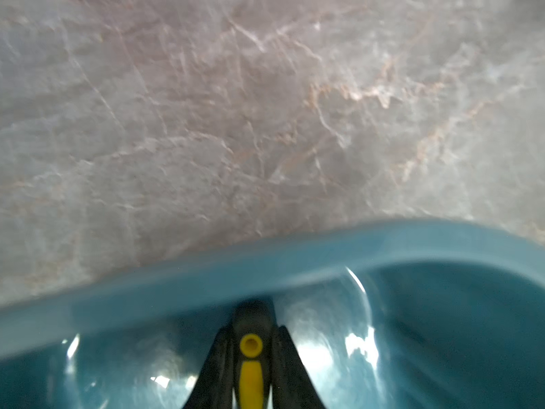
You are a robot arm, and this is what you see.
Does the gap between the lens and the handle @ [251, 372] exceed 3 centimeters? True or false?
true
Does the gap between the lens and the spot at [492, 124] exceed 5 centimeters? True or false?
true
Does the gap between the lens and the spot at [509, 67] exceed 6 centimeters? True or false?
true
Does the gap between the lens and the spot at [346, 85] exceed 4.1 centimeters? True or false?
true
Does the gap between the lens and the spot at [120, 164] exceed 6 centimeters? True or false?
true
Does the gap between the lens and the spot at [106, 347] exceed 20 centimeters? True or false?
false
